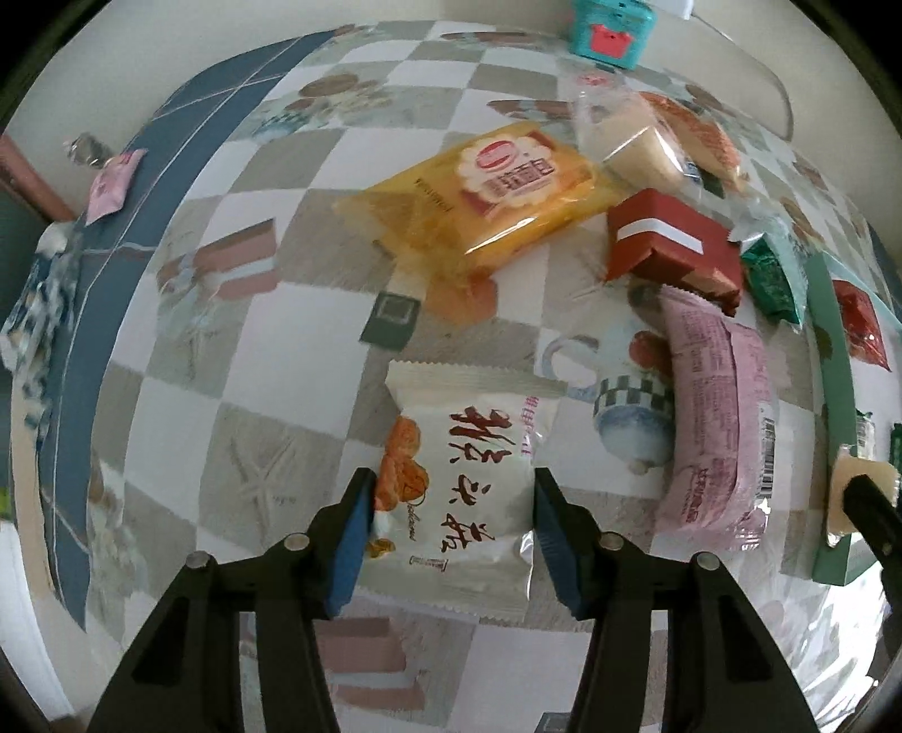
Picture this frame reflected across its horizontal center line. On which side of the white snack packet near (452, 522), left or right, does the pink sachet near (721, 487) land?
right
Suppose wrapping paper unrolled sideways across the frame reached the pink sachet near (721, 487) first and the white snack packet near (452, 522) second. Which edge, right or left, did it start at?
right
